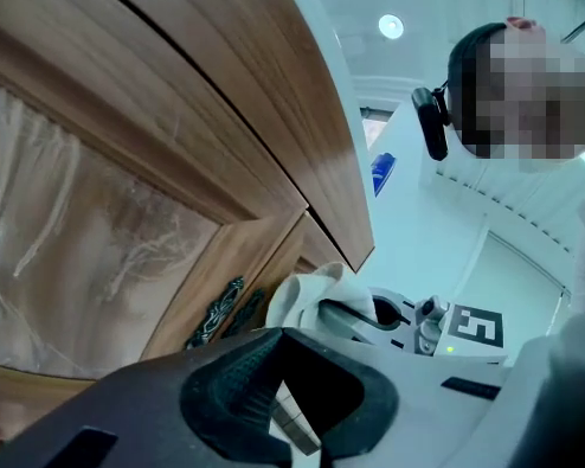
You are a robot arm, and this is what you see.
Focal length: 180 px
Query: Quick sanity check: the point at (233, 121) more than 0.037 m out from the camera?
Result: yes
